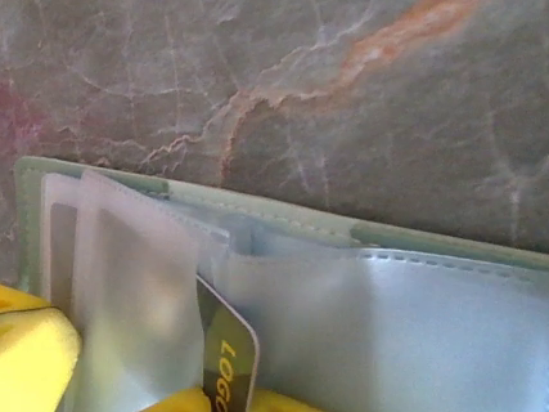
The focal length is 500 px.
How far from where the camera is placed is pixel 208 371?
9.0 centimetres

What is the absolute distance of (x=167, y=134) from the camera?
10.4 centimetres

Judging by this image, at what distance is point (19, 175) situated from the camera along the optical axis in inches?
5.62

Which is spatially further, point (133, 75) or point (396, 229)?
point (133, 75)

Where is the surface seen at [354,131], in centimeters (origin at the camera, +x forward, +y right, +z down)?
(8.0, 1.2, -1.1)

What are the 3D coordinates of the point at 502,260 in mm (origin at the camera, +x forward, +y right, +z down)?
(69, 30, 7)

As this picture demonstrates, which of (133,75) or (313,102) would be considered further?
(133,75)

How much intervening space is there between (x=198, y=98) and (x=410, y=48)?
4.2 centimetres

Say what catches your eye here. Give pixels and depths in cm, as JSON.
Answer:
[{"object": "thin greyish plastic credit card", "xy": [229, 352], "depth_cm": 8.5}]

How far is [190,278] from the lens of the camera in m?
0.096

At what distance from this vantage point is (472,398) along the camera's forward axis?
0.228ft

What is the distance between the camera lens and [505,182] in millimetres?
69

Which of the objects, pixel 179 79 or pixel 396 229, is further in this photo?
pixel 179 79

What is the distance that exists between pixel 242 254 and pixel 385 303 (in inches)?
1.06

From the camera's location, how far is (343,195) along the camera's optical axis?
8.3 cm

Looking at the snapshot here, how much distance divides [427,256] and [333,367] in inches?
0.94

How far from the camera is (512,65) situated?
0.218 ft

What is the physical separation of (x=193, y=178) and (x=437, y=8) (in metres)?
0.054
